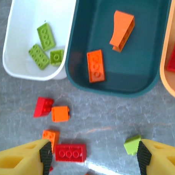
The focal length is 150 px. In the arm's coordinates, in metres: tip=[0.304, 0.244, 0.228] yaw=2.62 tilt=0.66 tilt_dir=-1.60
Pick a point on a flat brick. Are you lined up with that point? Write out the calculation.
Flat brick: at (95, 66)
Going straight down, the gripper lands at: (131, 120)
Gap right in the picture: about -0.068 m
Gap up in the picture: about 0.110 m
Picture right, in the arm's axes = (cos(yaw), sin(yaw)) = (cos(2.62), sin(2.62)) = (-0.867, 0.498)
Picture up, in the arm's axes = (-sin(yaw), cos(yaw)) = (-0.498, -0.867)
Move = gap right * picture right + gap up * picture up = -0.068 * (-0.867, 0.498) + 0.110 * (-0.498, -0.867) = (0.004, -0.129) m
Target = tip + move = (0.304, 0.244) + (0.004, -0.129) = (0.308, 0.115) m
Length of the move = sqrt(0.004^2 + (-0.129)^2) = 0.129 m
Lined up (within 0.02 m)? 0.129 >= 0.02, so no
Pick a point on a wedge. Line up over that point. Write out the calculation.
Wedge: at (122, 30)
Going straight down, the gripper lands at: (131, 120)
Gap right in the picture: about -0.009 m
Gap up in the picture: about 0.166 m
Picture right, in the arm's axes = (cos(yaw), sin(yaw)) = (cos(2.62), sin(2.62)) = (-0.867, 0.498)
Picture up, in the arm's axes = (-sin(yaw), cos(yaw)) = (-0.498, -0.867)
Move = gap right * picture right + gap up * picture up = -0.009 * (-0.867, 0.498) + 0.166 * (-0.498, -0.867) = (-0.075, -0.148) m
Target = tip + move = (0.304, 0.244) + (-0.075, -0.148) = (0.229, 0.096) m
Length of the move = sqrt((-0.075)^2 + (-0.148)^2) = 0.166 m
Lined up to begin with (within 0.02 m)? 0.166 >= 0.02, so no
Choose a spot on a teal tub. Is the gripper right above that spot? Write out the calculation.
Teal tub: at (142, 57)
Going straight down, the gripper lands at: (131, 120)
Gap right in the picture: about 0.023 m
Gap up in the picture: about 0.122 m
Picture right, in the arm's axes = (cos(yaw), sin(yaw)) = (cos(2.62), sin(2.62)) = (-0.867, 0.498)
Picture up, in the arm's axes = (-sin(yaw), cos(yaw)) = (-0.498, -0.867)
Move = gap right * picture right + gap up * picture up = 0.023 * (-0.867, 0.498) + 0.122 * (-0.498, -0.867) = (-0.081, -0.094) m
Target = tip + move = (0.304, 0.244) + (-0.081, -0.094) = (0.223, 0.150) m
Length of the move = sqrt((-0.081)^2 + (-0.094)^2) = 0.124 m
Lined up (within 0.02 m)? 0.124 >= 0.02, so no
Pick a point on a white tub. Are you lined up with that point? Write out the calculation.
White tub: at (24, 22)
Going straight down, the gripper lands at: (131, 120)
Gap right in the picture: about -0.246 m
Gap up in the picture: about 0.230 m
Picture right, in the arm's axes = (cos(yaw), sin(yaw)) = (cos(2.62), sin(2.62)) = (-0.867, 0.498)
Picture up, in the arm's axes = (-sin(yaw), cos(yaw)) = (-0.498, -0.867)
Move = gap right * picture right + gap up * picture up = -0.246 * (-0.867, 0.498) + 0.230 * (-0.498, -0.867) = (0.099, -0.322) m
Target = tip + move = (0.304, 0.244) + (0.099, -0.322) = (0.403, -0.078) m
Length of the move = sqrt(0.099^2 + (-0.322)^2) = 0.337 m
Lined up (within 0.02 m)? 0.337 >= 0.02, so no
